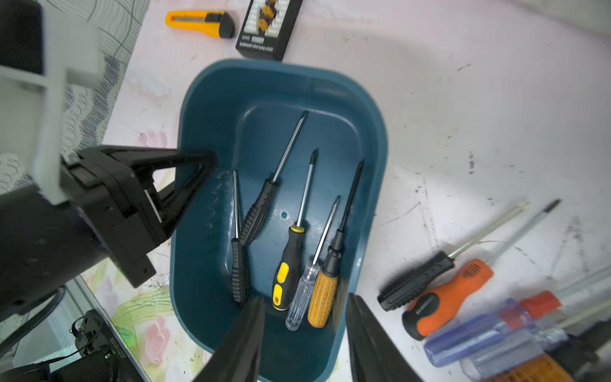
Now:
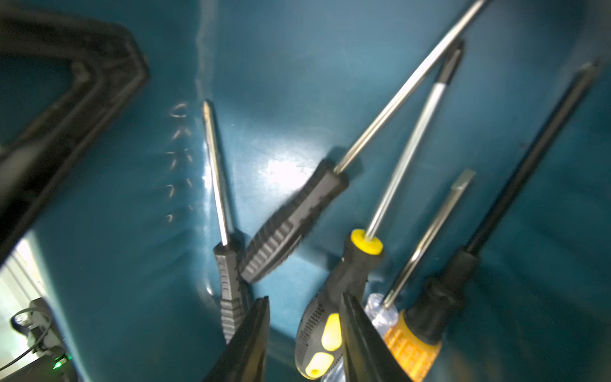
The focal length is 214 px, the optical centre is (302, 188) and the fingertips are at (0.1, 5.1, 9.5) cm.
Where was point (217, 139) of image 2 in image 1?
[238, 186]
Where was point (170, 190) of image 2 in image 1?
[213, 211]
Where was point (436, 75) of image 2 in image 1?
[310, 161]
